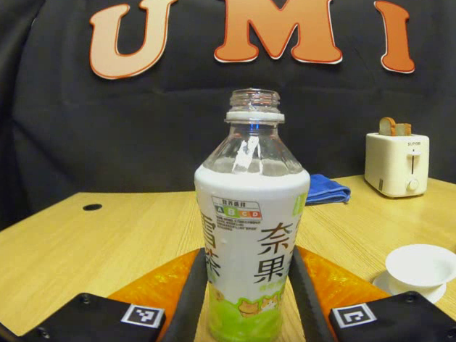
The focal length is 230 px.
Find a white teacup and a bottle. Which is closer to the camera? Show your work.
White teacup: at (423, 266), depth ≈ 14.7 cm
Bottle: at (251, 177), depth ≈ 9.5 cm
Depths: 9.5 < 14.7
Answer: bottle
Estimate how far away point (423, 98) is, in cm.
65.0
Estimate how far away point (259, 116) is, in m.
0.10
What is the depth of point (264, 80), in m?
0.61
